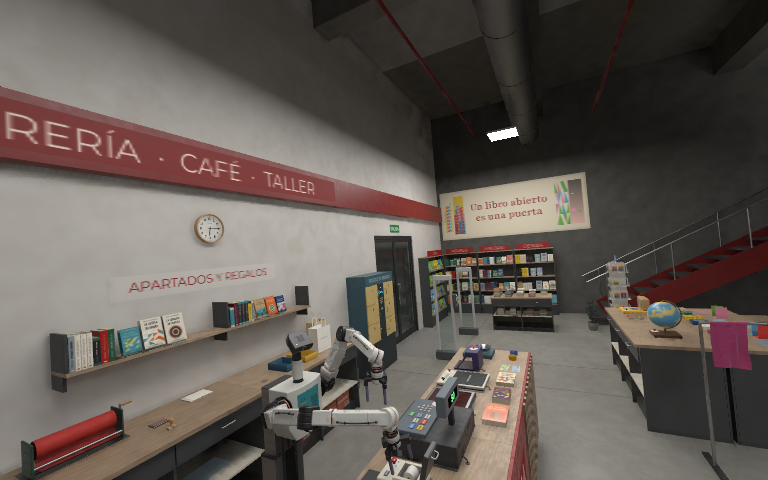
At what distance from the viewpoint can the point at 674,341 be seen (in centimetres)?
336.3

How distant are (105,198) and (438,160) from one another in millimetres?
9015

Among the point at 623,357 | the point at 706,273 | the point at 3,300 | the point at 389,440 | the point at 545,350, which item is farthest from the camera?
the point at 706,273

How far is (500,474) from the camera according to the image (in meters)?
1.639

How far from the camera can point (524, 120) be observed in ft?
23.563

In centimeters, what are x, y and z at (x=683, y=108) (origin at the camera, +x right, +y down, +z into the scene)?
(709.6, -311.6, 757.2)

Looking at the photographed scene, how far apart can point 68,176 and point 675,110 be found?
11004mm

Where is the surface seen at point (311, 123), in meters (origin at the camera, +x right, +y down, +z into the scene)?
(-1.117, -1.794, 4.923)

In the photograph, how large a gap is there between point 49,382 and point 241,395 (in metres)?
1.279

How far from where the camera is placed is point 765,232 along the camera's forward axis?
6.909 m

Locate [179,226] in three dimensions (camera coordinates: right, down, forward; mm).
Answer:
(-1936, -128, 3025)

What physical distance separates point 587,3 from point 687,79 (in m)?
3.998

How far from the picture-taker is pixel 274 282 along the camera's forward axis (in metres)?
4.003

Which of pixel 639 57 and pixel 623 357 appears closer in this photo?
pixel 623 357

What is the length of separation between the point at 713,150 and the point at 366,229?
820.4 centimetres

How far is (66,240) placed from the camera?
90.84 inches

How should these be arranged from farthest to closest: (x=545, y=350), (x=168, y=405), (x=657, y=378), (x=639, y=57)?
(x=639, y=57)
(x=545, y=350)
(x=657, y=378)
(x=168, y=405)

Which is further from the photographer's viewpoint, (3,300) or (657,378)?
(657,378)

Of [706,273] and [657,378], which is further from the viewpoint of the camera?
[706,273]

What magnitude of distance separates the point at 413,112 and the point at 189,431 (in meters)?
8.691

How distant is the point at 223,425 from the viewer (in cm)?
255.3

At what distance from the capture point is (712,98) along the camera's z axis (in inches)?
289.00

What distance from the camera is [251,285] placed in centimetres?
369.4
